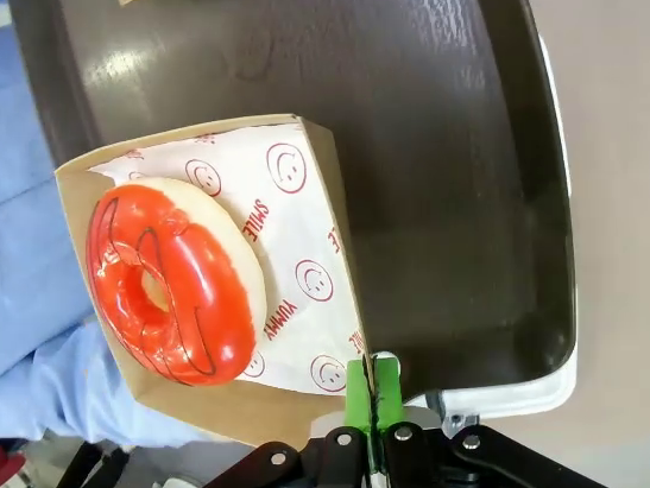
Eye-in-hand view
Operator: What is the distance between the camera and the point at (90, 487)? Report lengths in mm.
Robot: 2661 millimetres
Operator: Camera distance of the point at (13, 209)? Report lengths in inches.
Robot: 16.3 inches
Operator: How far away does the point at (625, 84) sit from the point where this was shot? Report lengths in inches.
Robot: 12.7 inches
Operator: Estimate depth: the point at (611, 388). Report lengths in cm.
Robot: 45.5 centimetres
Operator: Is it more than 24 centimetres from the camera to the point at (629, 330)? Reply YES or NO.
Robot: YES
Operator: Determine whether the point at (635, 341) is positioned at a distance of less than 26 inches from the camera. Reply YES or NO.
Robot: YES
